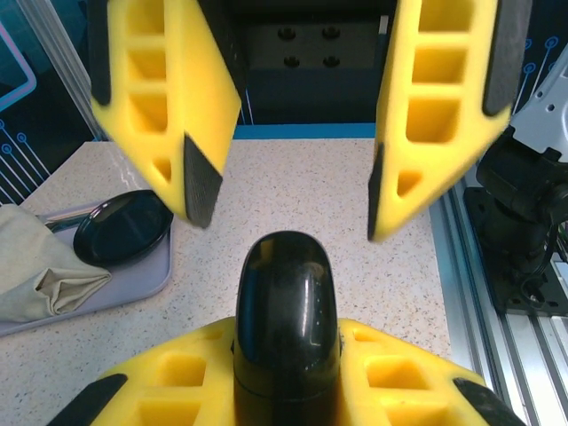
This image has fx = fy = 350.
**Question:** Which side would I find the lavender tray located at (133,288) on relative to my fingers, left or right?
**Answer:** Left

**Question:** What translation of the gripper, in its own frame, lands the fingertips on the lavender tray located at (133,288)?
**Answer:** 0.202 m to the left, 0.219 m down and 0.282 m forward

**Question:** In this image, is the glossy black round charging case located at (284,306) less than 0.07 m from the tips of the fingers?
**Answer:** Yes

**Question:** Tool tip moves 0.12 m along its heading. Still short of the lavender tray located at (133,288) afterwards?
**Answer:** Yes

